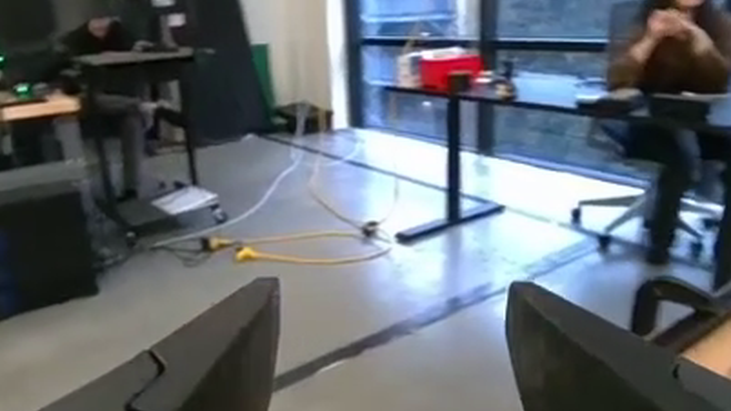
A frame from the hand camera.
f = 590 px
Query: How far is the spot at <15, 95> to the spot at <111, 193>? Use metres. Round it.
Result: 0.8 m
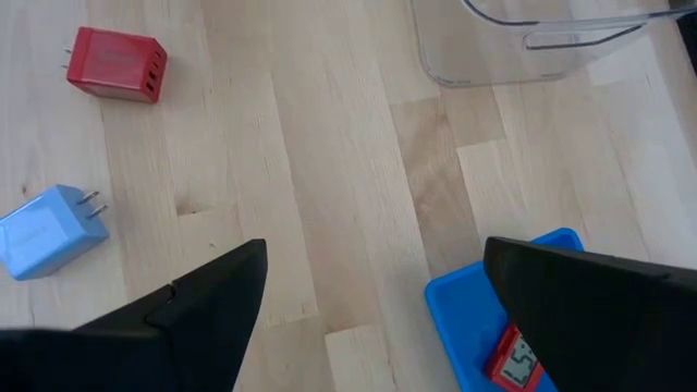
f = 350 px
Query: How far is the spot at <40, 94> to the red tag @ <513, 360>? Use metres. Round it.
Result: 0.4 m
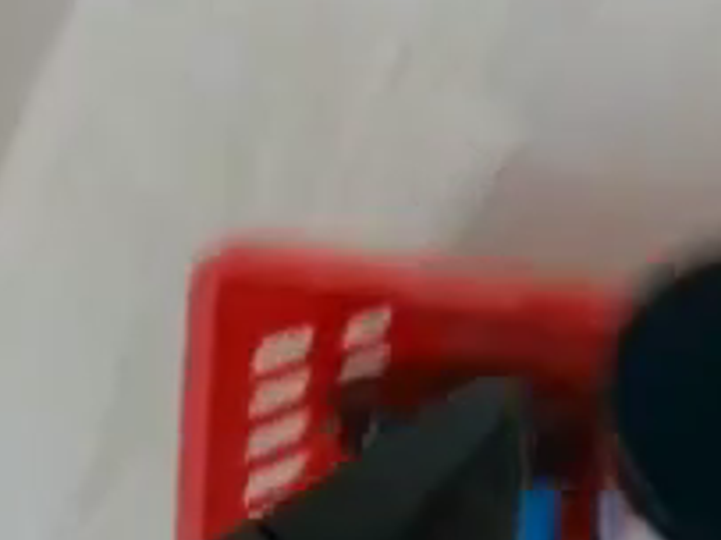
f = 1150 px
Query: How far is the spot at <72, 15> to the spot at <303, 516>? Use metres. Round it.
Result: 0.2 m
